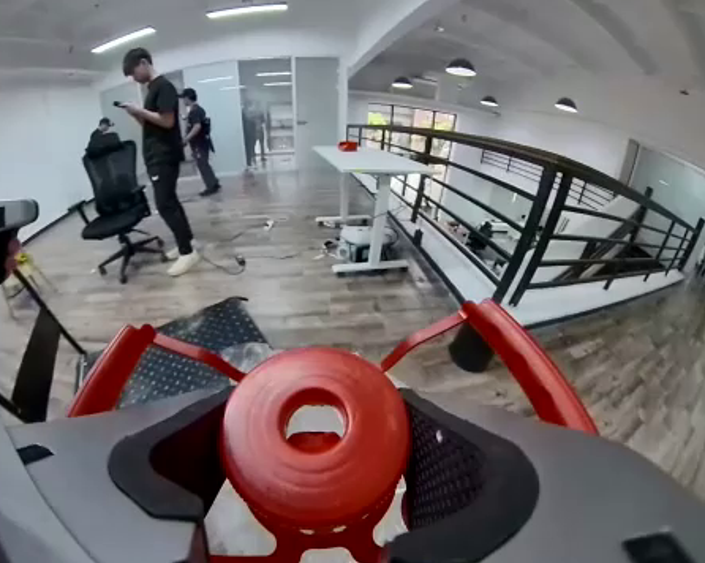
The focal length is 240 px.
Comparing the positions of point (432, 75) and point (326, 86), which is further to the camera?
point (432, 75)

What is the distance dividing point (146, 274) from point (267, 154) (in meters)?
3.85

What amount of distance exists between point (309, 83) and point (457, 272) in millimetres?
4455

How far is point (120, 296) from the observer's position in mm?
1237

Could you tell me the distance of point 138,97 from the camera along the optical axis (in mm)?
2761

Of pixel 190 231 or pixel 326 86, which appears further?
pixel 326 86

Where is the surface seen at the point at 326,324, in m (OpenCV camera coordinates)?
(-0.138, 0.238, 1.280)

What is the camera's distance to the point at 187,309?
1242mm

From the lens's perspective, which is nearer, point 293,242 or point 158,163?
point 158,163

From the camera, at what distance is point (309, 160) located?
178.62 inches

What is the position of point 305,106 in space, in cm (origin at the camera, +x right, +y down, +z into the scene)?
(-81.2, -338.1, 392.0)

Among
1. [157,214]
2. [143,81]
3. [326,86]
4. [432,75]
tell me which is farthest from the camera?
[432,75]

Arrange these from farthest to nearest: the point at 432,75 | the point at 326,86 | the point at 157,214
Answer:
1. the point at 432,75
2. the point at 326,86
3. the point at 157,214

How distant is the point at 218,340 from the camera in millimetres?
905

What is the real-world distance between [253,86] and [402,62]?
3.92 m

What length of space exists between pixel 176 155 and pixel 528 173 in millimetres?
8074

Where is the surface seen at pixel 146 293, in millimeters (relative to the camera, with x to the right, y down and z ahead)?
(-1425, 90, 1297)

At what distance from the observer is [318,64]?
3.50m

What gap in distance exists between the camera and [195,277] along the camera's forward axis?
149.2 cm

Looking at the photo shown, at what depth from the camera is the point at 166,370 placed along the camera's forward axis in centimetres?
79.2

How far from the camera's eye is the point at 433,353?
1.19 meters

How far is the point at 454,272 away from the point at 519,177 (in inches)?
275.18

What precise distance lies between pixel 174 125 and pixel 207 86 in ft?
12.08
